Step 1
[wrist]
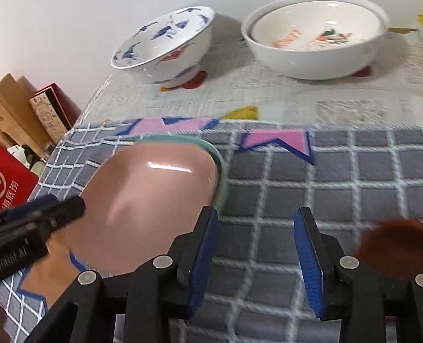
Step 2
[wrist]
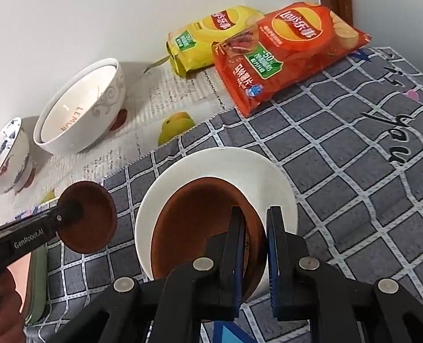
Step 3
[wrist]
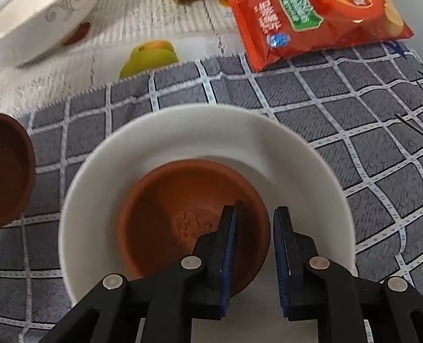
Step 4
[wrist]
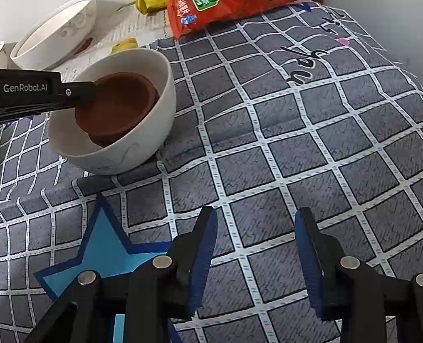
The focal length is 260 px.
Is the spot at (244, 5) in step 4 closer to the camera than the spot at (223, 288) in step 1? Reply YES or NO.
NO

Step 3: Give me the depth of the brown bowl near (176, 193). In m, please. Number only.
0.120

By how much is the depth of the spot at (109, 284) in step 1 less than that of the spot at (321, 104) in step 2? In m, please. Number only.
0.188

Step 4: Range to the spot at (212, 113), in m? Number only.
0.218

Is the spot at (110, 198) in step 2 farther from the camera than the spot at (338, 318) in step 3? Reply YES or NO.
YES

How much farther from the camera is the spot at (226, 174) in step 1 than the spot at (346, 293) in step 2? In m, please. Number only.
0.188

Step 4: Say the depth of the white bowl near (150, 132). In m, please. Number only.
0.177

